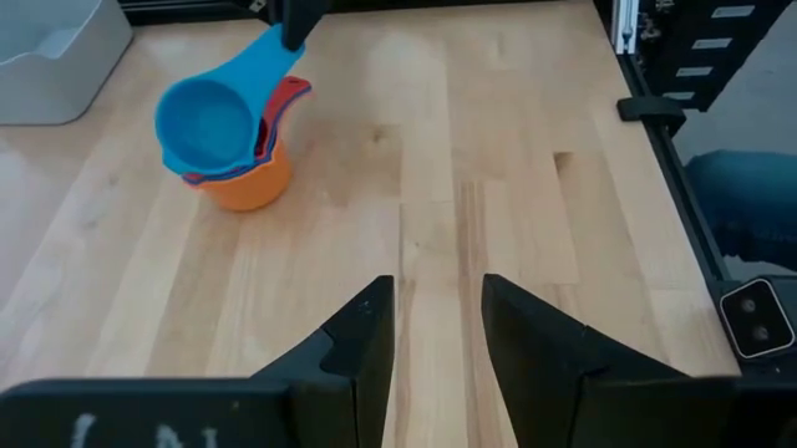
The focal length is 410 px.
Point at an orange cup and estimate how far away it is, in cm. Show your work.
Location: (247, 192)
Edge pixels: (216, 203), (289, 162)
Apparent size = √((289 − 216)² + (203 − 162)²) = 84 px
True size ≈ 7.1 cm
Depth = focal length × true size / apparent size = 410 × 7.1 / 84 = 34.7 cm
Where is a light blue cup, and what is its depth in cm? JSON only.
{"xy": [212, 106], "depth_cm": 30.4}
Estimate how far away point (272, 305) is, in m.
0.315
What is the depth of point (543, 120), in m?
0.393
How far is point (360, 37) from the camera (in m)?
0.482
